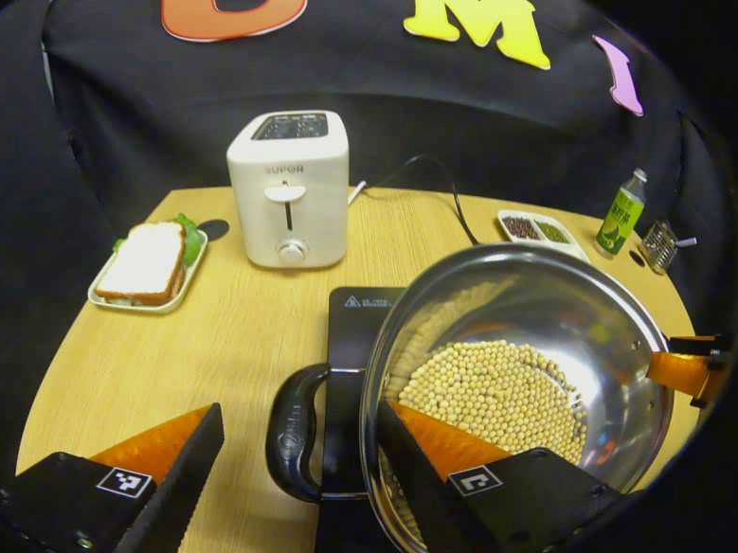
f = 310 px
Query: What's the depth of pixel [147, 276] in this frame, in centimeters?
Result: 25.7
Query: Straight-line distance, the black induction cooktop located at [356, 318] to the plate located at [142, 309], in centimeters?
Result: 22.4
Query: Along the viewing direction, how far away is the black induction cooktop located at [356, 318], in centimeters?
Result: 25.1
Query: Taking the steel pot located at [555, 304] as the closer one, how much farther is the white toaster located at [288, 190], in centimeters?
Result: 3.6
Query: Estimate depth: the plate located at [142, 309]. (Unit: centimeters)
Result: 25.1
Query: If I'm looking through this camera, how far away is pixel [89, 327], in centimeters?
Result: 23.3
